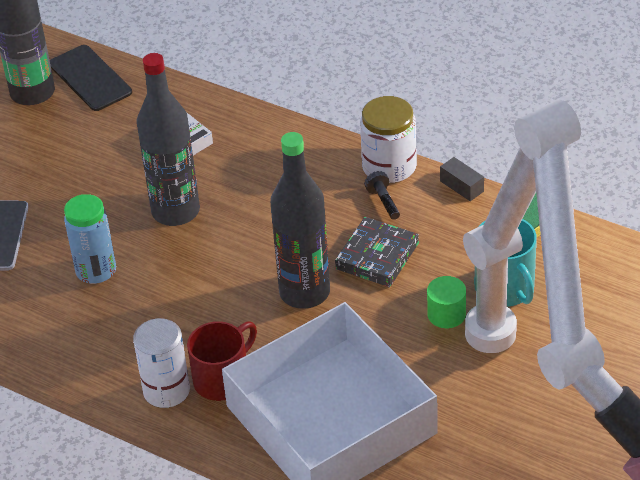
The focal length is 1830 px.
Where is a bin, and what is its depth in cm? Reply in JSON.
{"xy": [330, 399], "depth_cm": 256.1}
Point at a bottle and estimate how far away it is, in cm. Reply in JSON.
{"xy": [299, 230], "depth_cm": 257.2}
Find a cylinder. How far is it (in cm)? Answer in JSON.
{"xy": [446, 302], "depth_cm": 261.3}
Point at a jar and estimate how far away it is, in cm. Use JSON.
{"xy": [388, 138], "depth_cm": 279.3}
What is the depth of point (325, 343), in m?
2.613
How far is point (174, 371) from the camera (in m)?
2.519
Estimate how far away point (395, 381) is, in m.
2.553
